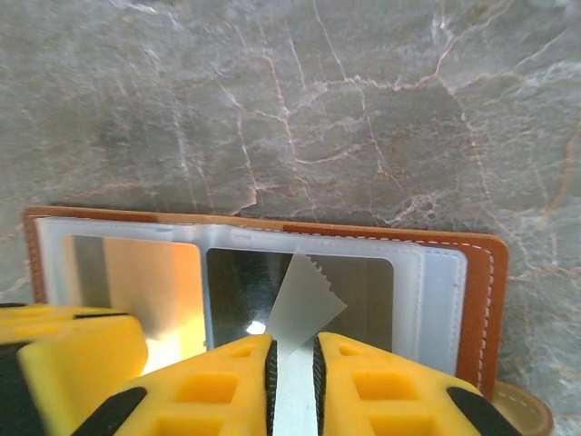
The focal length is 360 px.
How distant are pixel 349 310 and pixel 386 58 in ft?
0.222

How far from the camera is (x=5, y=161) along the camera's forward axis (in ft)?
0.441

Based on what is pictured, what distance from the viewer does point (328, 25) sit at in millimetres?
92

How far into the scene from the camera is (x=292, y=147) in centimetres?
10.1

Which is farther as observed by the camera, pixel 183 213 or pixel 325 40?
pixel 183 213

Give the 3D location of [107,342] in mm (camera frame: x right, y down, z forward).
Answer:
(-50, 35, 95)

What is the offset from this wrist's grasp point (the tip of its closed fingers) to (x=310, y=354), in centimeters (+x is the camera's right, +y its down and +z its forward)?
(0.4, 0.6, 1.0)

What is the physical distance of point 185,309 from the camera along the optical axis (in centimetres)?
11.3

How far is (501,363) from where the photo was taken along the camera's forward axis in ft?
0.317

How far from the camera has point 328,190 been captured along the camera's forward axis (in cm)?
10.1

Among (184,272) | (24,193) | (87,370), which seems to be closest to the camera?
(87,370)

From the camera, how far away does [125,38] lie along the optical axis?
109 millimetres

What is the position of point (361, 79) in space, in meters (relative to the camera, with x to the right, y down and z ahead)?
(0.018, -0.035, 0.092)

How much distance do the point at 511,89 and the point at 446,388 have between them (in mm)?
68

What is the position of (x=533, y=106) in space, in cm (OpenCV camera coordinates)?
(5.6, -2.5, 8.3)

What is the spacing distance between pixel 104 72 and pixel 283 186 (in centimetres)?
7.0

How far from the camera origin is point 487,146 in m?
0.087

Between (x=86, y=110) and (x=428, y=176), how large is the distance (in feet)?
0.366

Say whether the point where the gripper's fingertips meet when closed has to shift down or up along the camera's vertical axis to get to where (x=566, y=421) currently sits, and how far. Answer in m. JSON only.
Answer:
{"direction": "down", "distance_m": 0.020}

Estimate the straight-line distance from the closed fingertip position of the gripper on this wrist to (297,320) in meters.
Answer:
0.011

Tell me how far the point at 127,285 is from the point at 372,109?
9.5 cm

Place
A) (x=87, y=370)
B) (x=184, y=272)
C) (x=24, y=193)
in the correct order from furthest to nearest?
(x=24, y=193)
(x=184, y=272)
(x=87, y=370)

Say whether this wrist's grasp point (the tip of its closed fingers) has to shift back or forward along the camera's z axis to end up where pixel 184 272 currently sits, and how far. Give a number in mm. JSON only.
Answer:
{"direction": "forward", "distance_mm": 18}

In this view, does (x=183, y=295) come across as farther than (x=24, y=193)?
No

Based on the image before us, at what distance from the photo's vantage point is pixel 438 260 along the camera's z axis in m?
0.092

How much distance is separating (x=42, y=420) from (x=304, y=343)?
6.3 centimetres

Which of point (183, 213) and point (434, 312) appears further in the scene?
point (183, 213)
